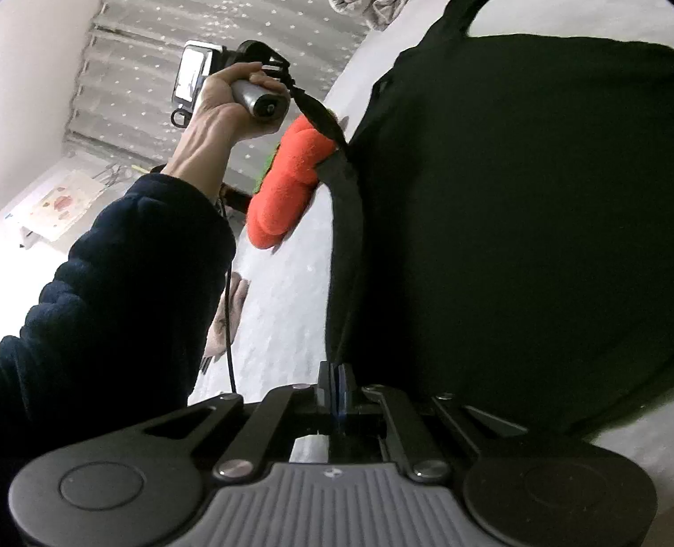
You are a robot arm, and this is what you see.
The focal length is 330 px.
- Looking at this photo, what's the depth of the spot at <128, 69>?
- Around 204 cm
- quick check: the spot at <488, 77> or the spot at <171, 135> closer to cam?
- The spot at <488, 77>
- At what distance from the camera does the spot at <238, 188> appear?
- Around 287 cm
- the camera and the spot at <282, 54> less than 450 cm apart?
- Yes
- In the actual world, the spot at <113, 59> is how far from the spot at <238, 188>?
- Around 181 cm
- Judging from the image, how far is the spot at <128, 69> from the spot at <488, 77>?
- Around 312 cm
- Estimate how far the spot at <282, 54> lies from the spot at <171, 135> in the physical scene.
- Around 120 cm
